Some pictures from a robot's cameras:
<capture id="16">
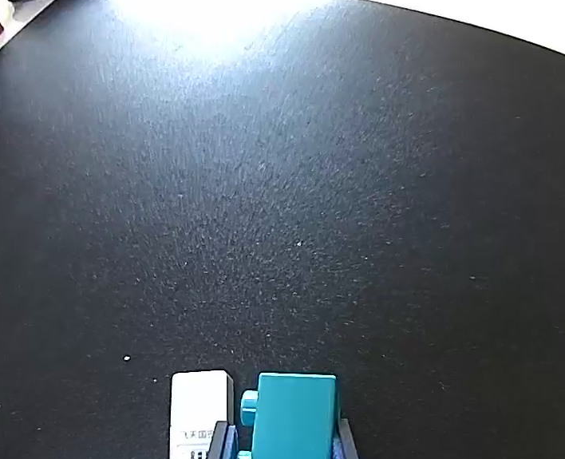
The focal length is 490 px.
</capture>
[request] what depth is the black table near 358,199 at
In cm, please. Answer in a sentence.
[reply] The range from the camera to the black table near 358,199 is 19.7cm.
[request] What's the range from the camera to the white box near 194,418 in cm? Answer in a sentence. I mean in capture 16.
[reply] From the lens, the white box near 194,418 is about 14.6cm away.
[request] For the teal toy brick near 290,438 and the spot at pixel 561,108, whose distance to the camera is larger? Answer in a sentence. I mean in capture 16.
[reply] Between the teal toy brick near 290,438 and the spot at pixel 561,108, the greater distance from the camera belongs to the spot at pixel 561,108.
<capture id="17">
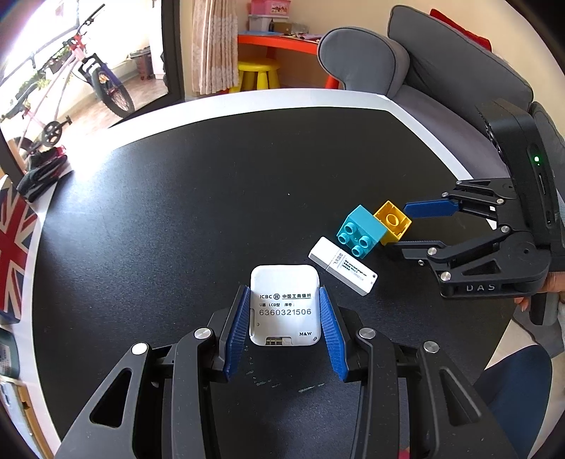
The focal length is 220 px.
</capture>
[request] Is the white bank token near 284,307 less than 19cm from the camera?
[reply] Yes
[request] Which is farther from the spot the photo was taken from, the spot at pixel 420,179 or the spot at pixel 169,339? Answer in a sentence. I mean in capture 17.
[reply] Between the spot at pixel 420,179 and the spot at pixel 169,339, the more distant from the lens is the spot at pixel 420,179.
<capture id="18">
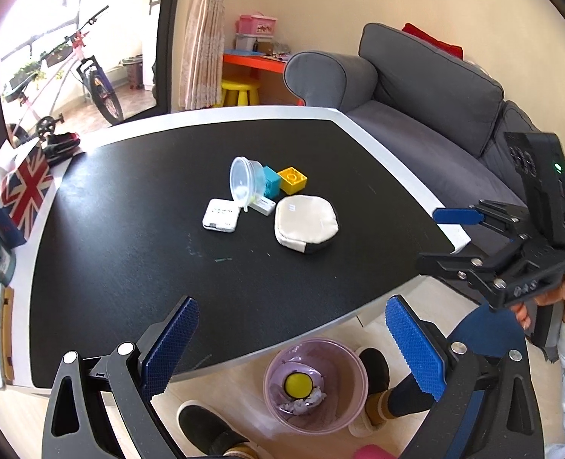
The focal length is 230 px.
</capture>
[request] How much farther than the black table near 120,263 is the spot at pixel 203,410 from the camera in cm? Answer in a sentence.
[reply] Behind the black table near 120,263, at a greater camera distance, sits the spot at pixel 203,410, by 20.3cm.
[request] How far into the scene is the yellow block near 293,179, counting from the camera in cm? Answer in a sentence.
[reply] The yellow block near 293,179 sits 32.1cm from the camera.
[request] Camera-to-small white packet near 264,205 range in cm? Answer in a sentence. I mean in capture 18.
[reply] Along the camera's viewing axis, the small white packet near 264,205 is 29.4cm out.
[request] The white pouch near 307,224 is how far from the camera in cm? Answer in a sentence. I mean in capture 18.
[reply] Along the camera's viewing axis, the white pouch near 307,224 is 27.2cm out.
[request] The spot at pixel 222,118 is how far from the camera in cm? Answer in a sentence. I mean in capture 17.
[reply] The spot at pixel 222,118 lies at roughly 27.6cm from the camera.
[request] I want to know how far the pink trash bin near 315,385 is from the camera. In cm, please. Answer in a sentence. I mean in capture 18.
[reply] Measured from the camera, the pink trash bin near 315,385 is 52.2cm away.
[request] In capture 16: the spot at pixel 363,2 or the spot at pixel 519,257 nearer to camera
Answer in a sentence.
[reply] Checking the spot at pixel 363,2 against the spot at pixel 519,257, the one with less depth is the spot at pixel 519,257.
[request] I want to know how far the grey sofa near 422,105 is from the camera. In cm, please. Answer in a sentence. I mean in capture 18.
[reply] Looking through the camera, the grey sofa near 422,105 is about 85.4cm away.
